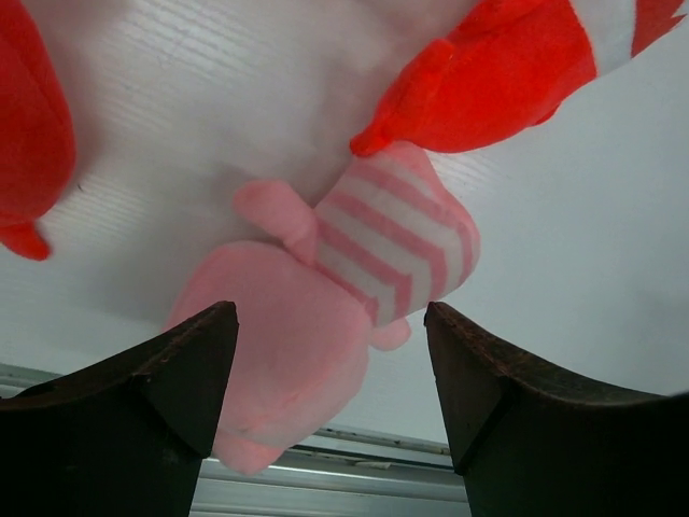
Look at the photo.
What's the depth of the spot at pixel [44, 65] in this frame, in cm?
=> 16.0 centimetres
camera to the spot at pixel [493, 478] longer than camera to the spot at pixel [307, 336]? Yes or no?
=> no
Please report the distance between the lens and the spot at pixel [285, 250]. Answer in cm.
=> 20.5 centimetres
What depth does the camera see the spot at pixel [635, 101] at, in cm?
=> 29.7 centimetres
